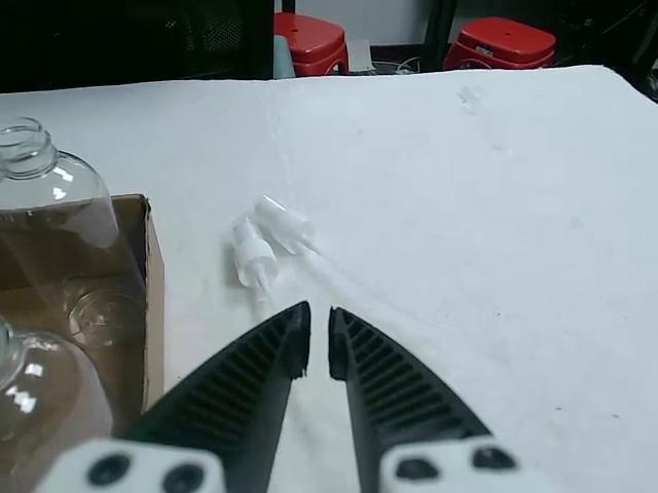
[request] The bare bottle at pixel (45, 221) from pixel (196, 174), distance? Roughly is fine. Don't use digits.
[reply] One hundred ninety-three millimetres.
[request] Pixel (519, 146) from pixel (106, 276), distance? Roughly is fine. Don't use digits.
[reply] Three hundred fifty millimetres.
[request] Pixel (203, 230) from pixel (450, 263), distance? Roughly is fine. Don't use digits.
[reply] One hundred seventy-one millimetres.
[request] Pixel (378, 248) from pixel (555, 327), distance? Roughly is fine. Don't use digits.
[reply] One hundred eighteen millimetres.
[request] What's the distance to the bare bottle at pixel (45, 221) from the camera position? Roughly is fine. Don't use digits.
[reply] One hundred eighty millimetres.
